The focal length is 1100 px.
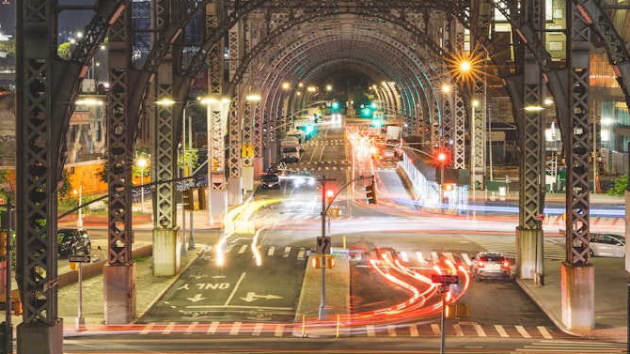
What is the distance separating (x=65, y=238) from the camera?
58.6m

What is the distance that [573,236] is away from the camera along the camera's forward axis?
1547 inches

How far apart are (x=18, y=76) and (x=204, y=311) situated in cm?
1909

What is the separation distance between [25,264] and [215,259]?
31755 mm

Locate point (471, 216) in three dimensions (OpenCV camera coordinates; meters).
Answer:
(11.22, 2.83, 78.91)

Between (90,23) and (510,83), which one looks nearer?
(90,23)

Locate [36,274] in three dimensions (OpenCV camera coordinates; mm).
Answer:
(-6925, 2426, 27766)

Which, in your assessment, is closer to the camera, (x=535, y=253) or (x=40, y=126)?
(x=40, y=126)

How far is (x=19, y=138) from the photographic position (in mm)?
27248

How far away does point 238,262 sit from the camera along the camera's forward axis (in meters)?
58.6

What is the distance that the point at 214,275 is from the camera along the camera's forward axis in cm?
5411

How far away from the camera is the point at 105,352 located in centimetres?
3659

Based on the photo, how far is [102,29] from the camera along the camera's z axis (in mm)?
27473

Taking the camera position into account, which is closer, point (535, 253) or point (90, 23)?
point (90, 23)

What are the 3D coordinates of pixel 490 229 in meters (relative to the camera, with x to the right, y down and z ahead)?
(11.42, 3.43, 71.72)

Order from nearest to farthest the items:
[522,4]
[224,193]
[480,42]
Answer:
[522,4], [480,42], [224,193]

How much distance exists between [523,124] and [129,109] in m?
17.4

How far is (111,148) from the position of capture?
41.6 m

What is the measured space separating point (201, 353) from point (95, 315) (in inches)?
345

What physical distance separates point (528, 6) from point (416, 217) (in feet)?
120

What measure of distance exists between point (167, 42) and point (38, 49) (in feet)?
44.0

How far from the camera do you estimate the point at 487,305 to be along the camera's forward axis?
148 feet

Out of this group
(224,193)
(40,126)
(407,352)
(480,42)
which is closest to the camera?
(40,126)
